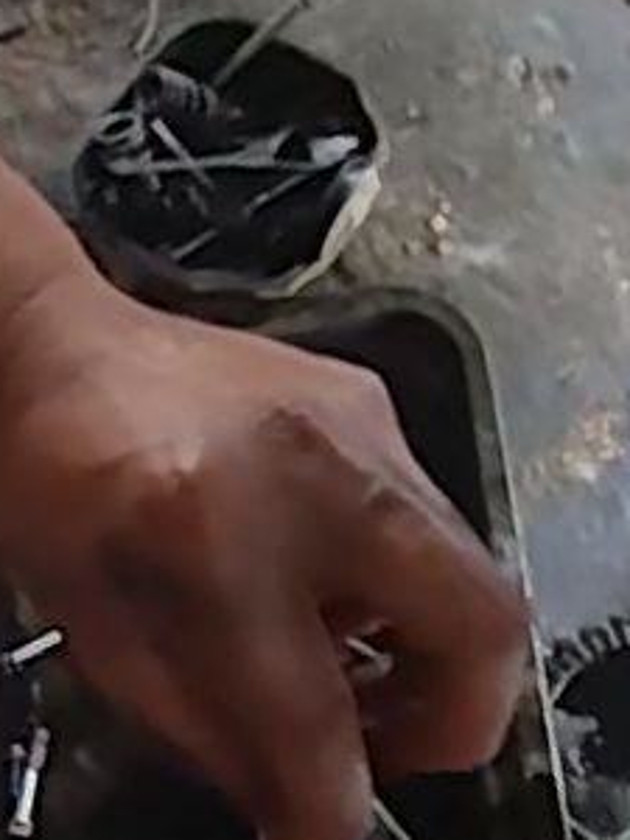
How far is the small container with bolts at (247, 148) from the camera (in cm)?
73.4
